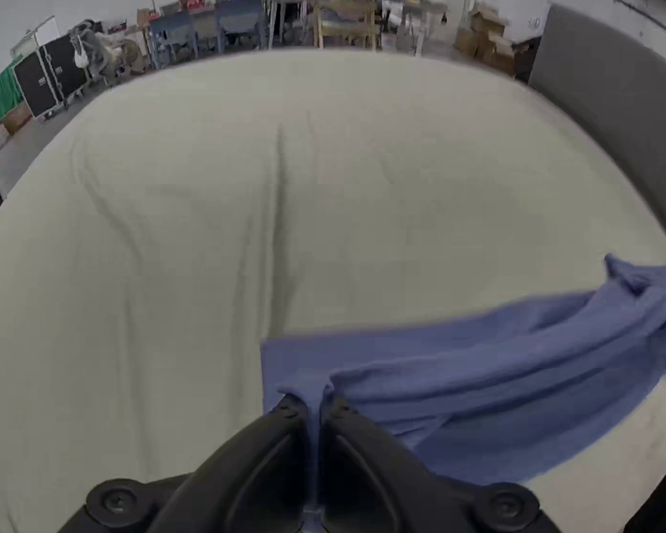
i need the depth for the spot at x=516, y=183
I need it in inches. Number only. 15.4
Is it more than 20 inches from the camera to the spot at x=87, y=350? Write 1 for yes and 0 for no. 0
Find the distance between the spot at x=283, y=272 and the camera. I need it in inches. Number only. 10.6
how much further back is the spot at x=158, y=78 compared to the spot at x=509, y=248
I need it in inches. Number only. 17.9
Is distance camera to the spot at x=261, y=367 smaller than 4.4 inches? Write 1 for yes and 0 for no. 0
